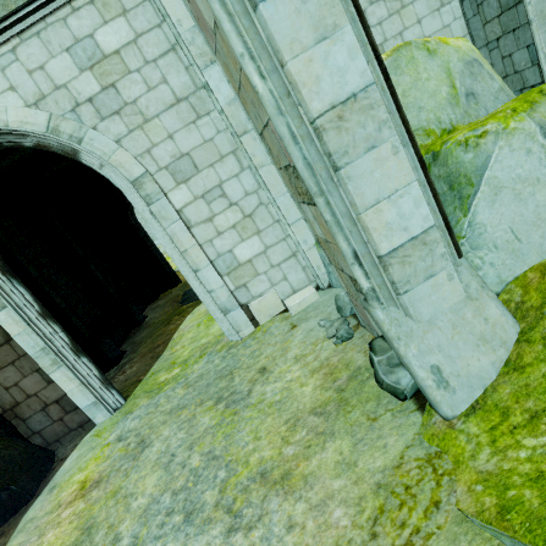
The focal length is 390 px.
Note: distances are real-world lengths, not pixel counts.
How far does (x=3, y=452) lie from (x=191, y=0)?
277 inches

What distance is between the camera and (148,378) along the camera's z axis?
8.29 meters

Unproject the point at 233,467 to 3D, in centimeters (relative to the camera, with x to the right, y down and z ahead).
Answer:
(-40, 202, 388)

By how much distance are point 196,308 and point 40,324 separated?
200 inches

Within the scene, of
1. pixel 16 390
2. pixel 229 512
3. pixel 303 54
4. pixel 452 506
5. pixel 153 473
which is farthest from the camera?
pixel 16 390

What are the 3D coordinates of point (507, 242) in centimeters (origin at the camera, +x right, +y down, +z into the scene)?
(214, -26, 349)

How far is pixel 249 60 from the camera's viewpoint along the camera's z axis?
2759mm

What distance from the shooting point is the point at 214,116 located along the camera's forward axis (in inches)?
261

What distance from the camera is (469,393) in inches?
112

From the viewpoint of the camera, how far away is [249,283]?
23.6 feet

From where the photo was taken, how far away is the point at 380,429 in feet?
10.6

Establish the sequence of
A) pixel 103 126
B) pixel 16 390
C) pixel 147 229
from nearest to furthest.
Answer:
1. pixel 103 126
2. pixel 16 390
3. pixel 147 229

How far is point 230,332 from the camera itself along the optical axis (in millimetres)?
7390

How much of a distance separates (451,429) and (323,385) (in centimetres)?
175

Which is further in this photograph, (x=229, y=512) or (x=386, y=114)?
(x=229, y=512)

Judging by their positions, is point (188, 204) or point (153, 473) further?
point (188, 204)

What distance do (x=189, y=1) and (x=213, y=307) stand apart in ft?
15.0

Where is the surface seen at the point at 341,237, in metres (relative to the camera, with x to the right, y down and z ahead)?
(0.54, -0.26, 3.05)

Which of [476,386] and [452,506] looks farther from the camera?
[476,386]

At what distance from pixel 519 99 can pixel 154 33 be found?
16.9ft

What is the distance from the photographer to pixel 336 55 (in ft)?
8.70

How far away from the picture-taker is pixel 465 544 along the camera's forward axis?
2.04 m

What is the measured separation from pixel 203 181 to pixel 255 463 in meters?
4.66
